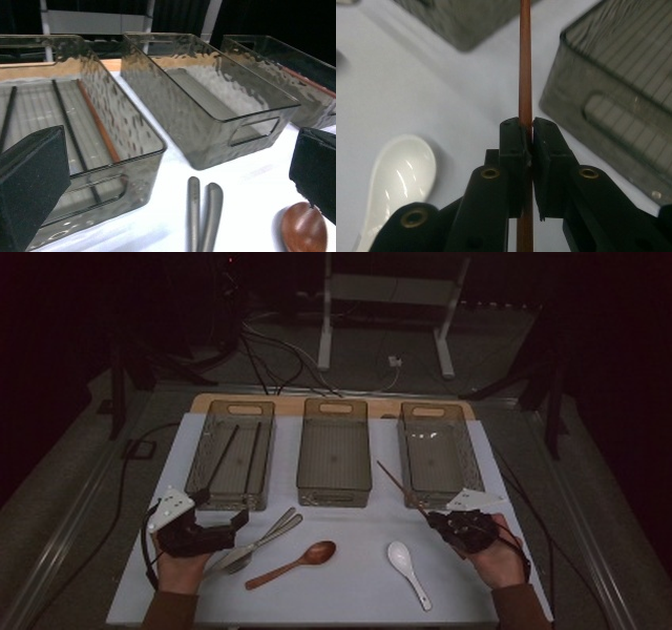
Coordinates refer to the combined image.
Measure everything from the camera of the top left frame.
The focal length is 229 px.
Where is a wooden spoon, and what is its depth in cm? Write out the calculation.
Location: (303, 231)
Endpoints: (280, 226), (326, 226)
Size in pixels = 326 - 280 = 46 px
Actual size: about 4.5 cm
Depth = focal length * actual size / size in pixels = 229 * 4.5 / 46 = 22.4 cm
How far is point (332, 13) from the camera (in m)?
1.025
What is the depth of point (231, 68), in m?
0.387
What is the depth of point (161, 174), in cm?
26.1
